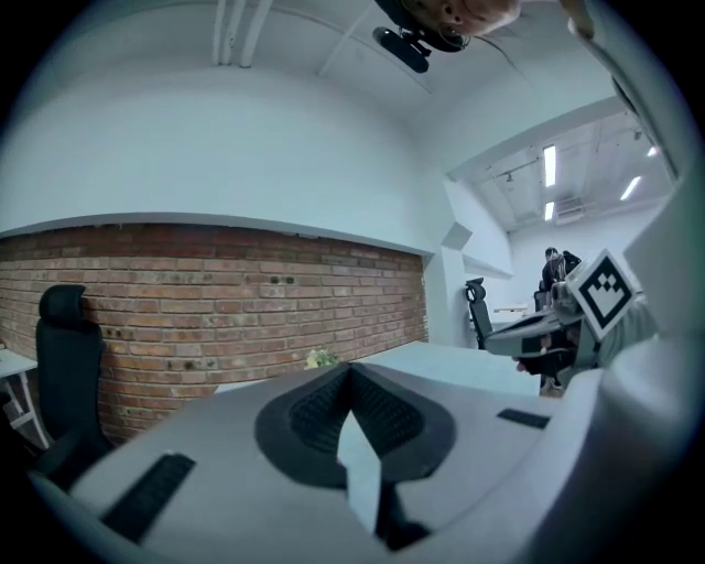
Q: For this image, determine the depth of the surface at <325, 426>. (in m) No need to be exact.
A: Approx. 0.07 metres.
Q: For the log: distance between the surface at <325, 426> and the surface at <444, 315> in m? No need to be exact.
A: Approx. 1.32 metres.
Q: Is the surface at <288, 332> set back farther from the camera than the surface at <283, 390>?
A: Yes.
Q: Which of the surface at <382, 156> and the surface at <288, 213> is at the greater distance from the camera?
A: The surface at <382, 156>.
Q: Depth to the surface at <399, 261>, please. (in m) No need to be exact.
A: Approx. 1.18 metres.
